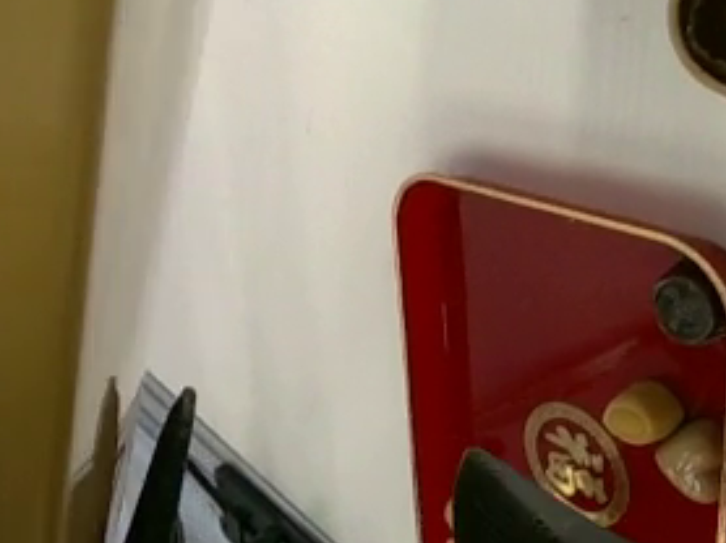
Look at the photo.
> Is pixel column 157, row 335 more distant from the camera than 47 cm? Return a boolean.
true
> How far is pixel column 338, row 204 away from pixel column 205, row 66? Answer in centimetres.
13.1 cm
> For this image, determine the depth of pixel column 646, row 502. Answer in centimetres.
40.8 cm
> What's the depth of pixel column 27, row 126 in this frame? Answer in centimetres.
8.0 cm
